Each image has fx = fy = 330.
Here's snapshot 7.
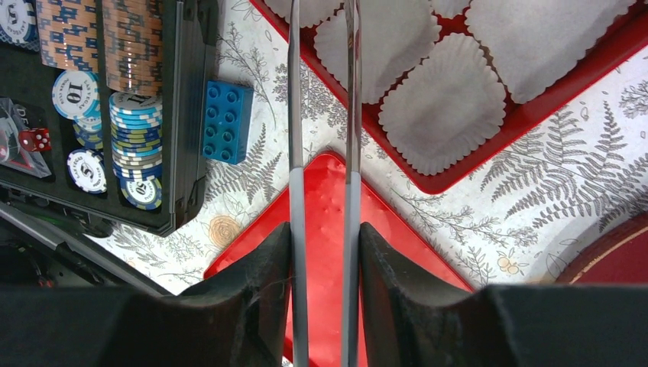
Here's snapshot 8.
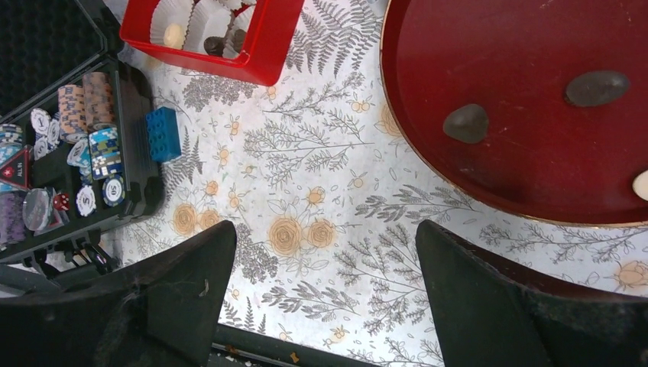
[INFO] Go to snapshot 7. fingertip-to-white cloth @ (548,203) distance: 197 millimeters
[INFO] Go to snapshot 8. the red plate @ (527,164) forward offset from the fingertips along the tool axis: 102 millimeters
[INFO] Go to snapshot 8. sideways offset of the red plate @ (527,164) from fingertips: right: 162 millimeters
